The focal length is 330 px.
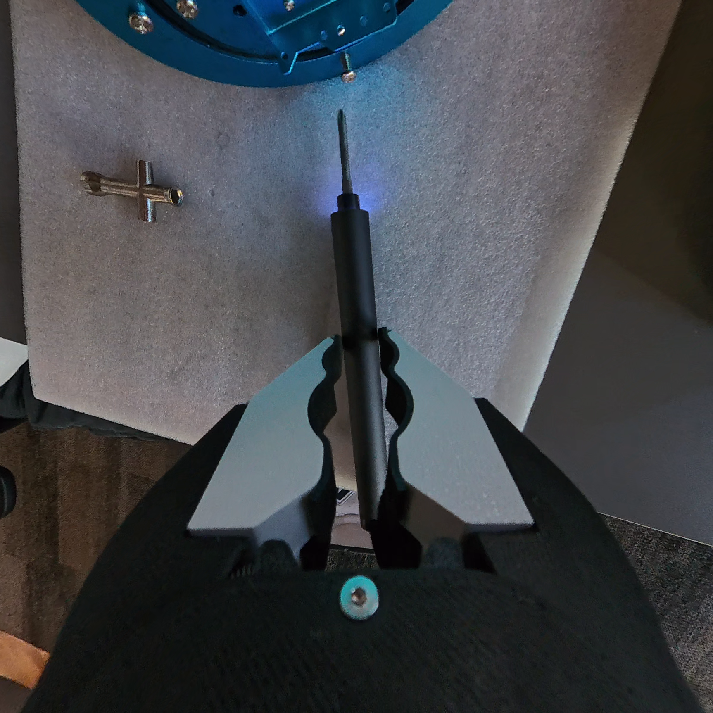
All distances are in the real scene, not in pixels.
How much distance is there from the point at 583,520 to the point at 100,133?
24.2cm

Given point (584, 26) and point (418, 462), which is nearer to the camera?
point (418, 462)

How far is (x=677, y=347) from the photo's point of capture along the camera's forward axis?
0.14m

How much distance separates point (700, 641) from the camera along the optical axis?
86.5cm

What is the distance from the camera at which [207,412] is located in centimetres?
18.8

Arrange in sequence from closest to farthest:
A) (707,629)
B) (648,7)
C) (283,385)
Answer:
(283,385) < (648,7) < (707,629)

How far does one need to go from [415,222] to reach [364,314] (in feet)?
0.16

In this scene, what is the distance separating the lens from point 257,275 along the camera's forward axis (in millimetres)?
168

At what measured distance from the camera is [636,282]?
142 millimetres

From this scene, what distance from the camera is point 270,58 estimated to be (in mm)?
124

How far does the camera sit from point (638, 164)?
134 millimetres

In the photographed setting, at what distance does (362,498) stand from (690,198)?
18.6cm

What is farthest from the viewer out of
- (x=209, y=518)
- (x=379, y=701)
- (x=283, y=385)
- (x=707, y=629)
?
(x=707, y=629)

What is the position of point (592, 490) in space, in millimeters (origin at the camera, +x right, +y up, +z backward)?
(118, -68, -162)

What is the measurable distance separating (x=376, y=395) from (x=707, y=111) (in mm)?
168

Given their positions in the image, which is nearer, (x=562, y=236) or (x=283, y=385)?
(x=283, y=385)

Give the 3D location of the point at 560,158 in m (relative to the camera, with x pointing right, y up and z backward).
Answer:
(0.083, 0.080, -0.136)

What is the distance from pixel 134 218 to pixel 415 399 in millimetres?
172

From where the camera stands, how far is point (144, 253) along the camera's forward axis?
0.18 m

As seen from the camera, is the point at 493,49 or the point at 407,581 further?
the point at 493,49

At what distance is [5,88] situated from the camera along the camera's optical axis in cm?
17.5

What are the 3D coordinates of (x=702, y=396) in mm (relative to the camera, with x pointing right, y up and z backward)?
(155, -18, -145)

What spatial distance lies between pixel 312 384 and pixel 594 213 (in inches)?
5.34
